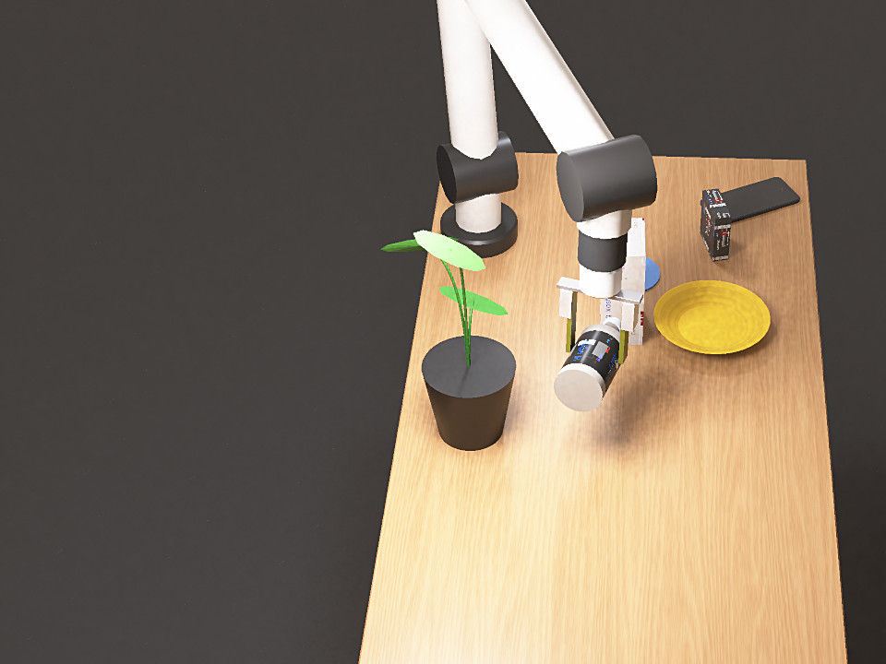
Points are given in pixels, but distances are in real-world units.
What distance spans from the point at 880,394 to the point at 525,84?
1.47 meters

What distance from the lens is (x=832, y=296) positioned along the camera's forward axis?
13.062ft

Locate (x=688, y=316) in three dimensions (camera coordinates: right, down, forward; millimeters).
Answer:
(375, -23, 2892)

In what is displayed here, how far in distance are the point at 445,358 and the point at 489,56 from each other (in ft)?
1.67

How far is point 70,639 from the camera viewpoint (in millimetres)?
3332

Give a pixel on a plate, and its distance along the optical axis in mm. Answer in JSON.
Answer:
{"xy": [712, 316], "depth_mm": 2890}

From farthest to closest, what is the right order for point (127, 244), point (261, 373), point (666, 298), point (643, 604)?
point (127, 244) → point (261, 373) → point (666, 298) → point (643, 604)

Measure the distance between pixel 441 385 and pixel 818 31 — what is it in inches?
98.80

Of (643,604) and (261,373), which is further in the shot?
(261,373)

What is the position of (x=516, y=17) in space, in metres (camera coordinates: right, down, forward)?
(0.102, -0.436, 2.626)

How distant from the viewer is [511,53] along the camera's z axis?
2603 millimetres

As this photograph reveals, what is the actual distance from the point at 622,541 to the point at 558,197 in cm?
78.7

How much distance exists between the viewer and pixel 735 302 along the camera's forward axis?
2905mm

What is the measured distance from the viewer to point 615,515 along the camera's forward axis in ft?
8.47

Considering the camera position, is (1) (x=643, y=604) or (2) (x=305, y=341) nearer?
(1) (x=643, y=604)

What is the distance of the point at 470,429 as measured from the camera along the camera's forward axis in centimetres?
265.1

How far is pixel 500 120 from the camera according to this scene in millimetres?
4532

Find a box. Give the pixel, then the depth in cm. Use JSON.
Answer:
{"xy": [715, 224], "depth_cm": 295.3}

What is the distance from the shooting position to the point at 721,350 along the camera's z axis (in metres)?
2.81
